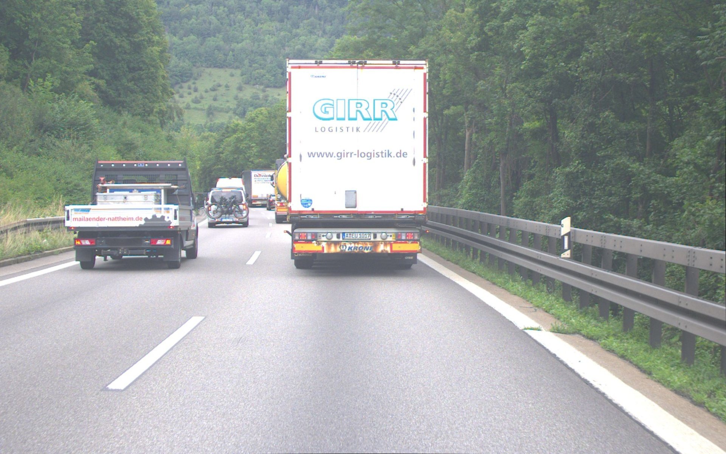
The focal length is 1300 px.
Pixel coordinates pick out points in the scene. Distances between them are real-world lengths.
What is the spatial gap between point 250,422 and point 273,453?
1152 mm

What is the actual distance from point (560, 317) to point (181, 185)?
1186cm

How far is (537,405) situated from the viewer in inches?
383

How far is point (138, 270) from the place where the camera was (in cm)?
2443

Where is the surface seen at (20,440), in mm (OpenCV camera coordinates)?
(-2086, 1329, 7944)

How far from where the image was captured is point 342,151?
22670 mm

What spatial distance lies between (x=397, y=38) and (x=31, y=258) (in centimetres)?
4336

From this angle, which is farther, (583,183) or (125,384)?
(583,183)

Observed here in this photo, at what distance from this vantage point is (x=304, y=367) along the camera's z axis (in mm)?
11545

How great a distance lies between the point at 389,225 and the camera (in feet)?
86.8

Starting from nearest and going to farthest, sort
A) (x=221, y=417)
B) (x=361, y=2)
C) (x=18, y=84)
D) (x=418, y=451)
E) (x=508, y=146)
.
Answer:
(x=418, y=451), (x=221, y=417), (x=508, y=146), (x=361, y=2), (x=18, y=84)

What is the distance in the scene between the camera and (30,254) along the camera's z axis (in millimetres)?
28601

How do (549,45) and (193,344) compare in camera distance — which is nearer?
(193,344)

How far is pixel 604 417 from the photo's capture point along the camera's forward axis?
9.18 metres

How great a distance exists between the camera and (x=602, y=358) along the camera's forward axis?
12.7 m

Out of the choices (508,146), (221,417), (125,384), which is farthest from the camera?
(508,146)

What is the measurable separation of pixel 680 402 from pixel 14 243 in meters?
20.5

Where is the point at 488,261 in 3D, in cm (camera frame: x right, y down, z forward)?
(257, 78, 2597)

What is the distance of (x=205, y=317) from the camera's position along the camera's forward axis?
15723mm

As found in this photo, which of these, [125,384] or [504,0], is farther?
[504,0]

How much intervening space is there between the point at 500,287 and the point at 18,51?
64.0 metres

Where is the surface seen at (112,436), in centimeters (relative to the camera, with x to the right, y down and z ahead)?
(-157, 134, 819)

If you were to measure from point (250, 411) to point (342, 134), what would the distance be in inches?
546
